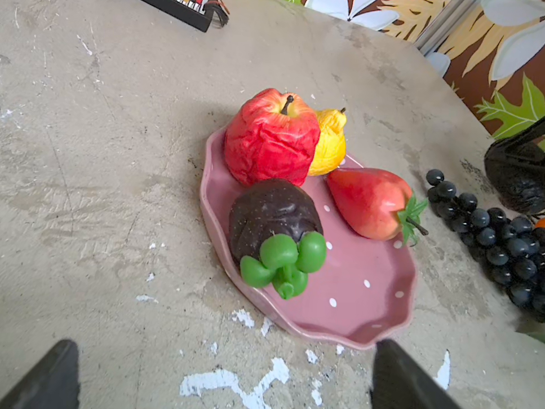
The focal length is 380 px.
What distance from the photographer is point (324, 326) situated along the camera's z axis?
27.6 cm

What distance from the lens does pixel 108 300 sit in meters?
0.21

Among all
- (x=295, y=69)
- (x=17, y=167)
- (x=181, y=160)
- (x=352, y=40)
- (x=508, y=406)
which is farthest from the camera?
(x=352, y=40)

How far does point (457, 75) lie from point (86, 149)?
0.81 m

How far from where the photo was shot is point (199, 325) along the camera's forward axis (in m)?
0.24

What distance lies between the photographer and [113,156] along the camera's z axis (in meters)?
0.26

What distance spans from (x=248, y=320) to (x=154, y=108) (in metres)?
0.18

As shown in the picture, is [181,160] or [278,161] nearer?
[278,161]

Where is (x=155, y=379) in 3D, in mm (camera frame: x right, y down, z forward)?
(-63, 86, 209)

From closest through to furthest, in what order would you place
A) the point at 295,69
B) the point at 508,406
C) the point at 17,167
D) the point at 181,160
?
the point at 17,167 → the point at 181,160 → the point at 508,406 → the point at 295,69

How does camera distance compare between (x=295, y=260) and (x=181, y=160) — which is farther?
(x=181, y=160)

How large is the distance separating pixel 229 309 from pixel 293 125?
0.12 metres

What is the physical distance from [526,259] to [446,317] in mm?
113

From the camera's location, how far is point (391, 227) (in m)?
0.32

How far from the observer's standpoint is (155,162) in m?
0.28

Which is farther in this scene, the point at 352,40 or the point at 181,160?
the point at 352,40

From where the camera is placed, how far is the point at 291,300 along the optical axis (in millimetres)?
272

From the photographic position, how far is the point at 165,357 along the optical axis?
0.22 metres

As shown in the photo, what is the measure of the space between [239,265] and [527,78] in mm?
735

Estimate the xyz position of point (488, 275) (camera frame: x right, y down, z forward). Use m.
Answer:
(0.224, 0.065, 0.445)

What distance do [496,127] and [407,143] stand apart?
0.37m

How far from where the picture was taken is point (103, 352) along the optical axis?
201 millimetres

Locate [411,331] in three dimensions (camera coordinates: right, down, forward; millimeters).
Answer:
(107, 91, 335)
